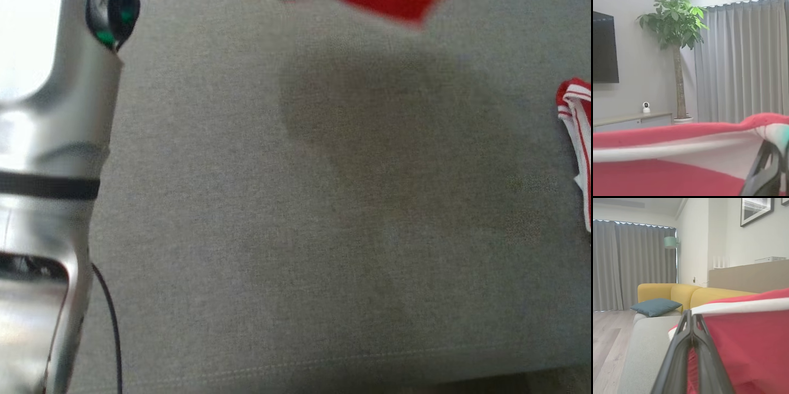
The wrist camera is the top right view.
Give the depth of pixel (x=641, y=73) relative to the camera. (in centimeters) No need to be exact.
353 centimeters
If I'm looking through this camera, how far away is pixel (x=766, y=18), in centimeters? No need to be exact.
370 centimeters
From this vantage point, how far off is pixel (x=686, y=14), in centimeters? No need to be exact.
360 centimeters
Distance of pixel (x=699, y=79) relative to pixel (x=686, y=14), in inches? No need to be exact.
46 inches
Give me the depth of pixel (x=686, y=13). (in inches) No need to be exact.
142 inches
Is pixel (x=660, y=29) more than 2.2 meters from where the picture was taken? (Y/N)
Y
